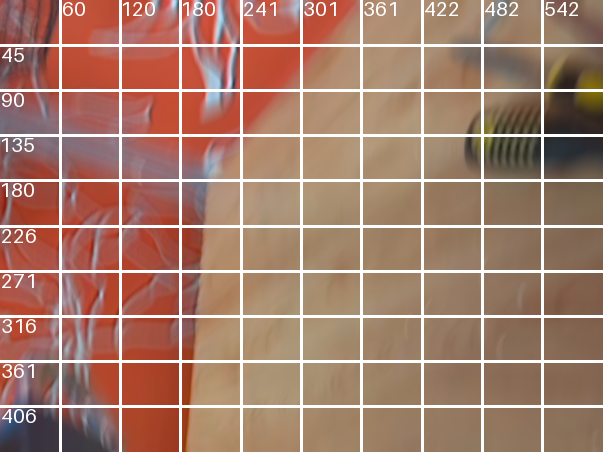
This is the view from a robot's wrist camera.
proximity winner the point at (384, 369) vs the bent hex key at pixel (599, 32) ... bent hex key at pixel (599, 32)
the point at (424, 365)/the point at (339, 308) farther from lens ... point at (339, 308)
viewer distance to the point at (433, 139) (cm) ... 50.7
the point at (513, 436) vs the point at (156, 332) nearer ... point at (513, 436)
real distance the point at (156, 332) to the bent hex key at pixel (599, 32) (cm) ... 56.7
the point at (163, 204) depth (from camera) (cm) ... 88.9
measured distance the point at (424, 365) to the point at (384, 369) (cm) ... 3.8
